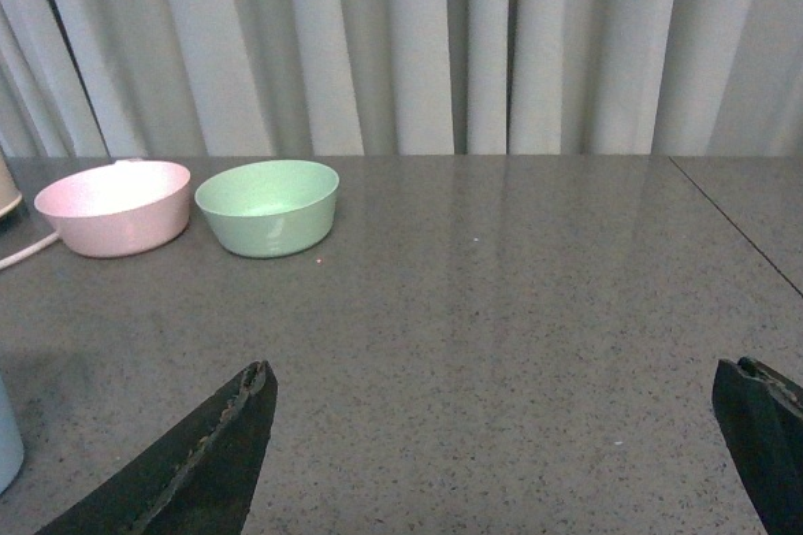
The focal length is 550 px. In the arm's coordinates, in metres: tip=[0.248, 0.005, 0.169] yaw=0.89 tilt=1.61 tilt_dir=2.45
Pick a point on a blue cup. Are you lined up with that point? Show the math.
Blue cup: at (7, 435)
Where the gripper would land if it went straight down: below the picture
Gap right in the picture ≈ -0.221 m
Gap up in the picture ≈ 0.113 m
Picture right, in the arm's axes = (cos(yaw), sin(yaw)) = (cos(0.89), sin(0.89)) = (0.629, 0.777)
Picture up, in the arm's axes = (-sin(yaw), cos(yaw)) = (-0.777, 0.629)
Move = gap right × picture right + gap up × picture up = -0.221 × (0.629, 0.777) + 0.113 × (-0.777, 0.629) = (-0.227, -0.101) m
Target = tip + move = (0.248, 0.005) + (-0.227, -0.101) = (0.021, -0.096) m
Length of the move = √((-0.227)² + (-0.101)²) = 0.248 m
Lined up (within 0.02 m)? 0.248 ≥ 0.02, so no
